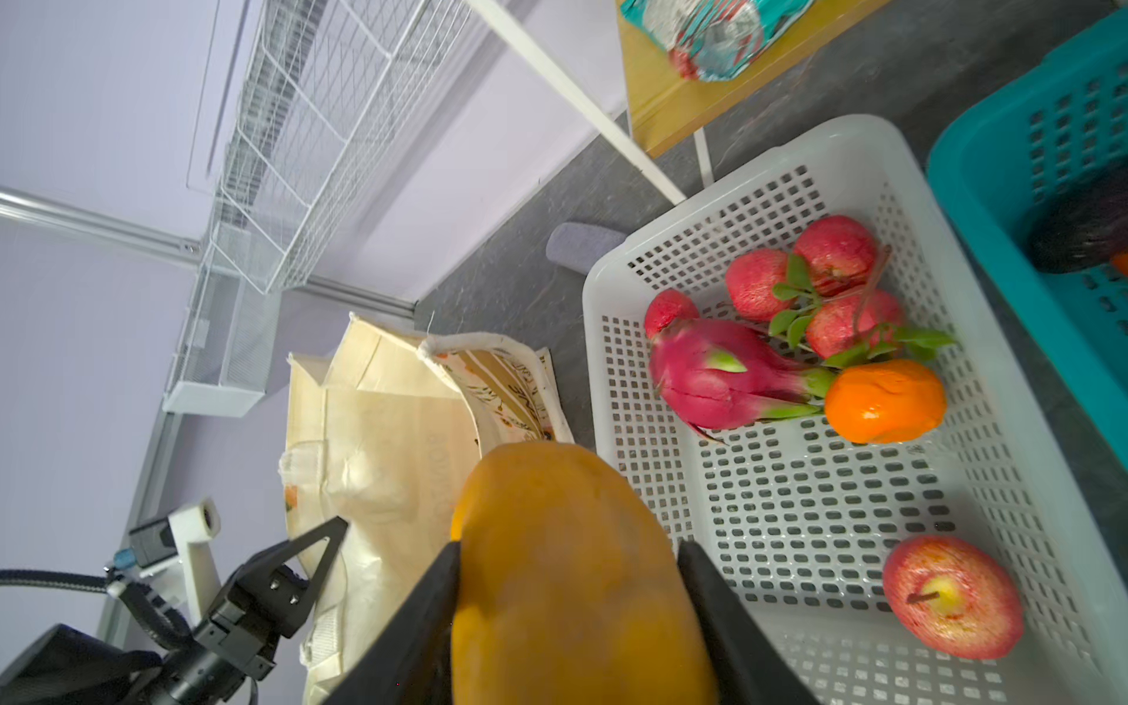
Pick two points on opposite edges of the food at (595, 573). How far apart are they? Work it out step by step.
Physical size ≈ 4.4 cm
Edges: (460, 573), (678, 573)
Apparent size = 678 − 460 = 218 px
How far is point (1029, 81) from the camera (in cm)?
20.4
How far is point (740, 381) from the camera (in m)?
0.30
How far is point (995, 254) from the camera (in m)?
0.20
